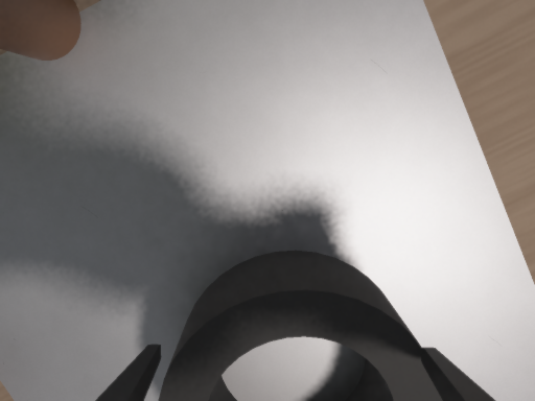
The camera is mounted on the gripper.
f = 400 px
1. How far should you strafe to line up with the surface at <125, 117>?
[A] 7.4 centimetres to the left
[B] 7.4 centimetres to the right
A
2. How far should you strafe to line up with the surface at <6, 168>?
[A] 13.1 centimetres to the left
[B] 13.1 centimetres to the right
A
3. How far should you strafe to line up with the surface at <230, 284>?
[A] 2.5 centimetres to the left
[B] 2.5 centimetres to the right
A
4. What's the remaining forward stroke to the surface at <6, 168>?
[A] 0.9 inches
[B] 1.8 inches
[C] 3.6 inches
B
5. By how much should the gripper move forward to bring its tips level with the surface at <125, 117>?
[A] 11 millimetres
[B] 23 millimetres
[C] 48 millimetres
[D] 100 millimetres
C
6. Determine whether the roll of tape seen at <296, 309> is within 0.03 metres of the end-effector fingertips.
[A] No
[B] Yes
B
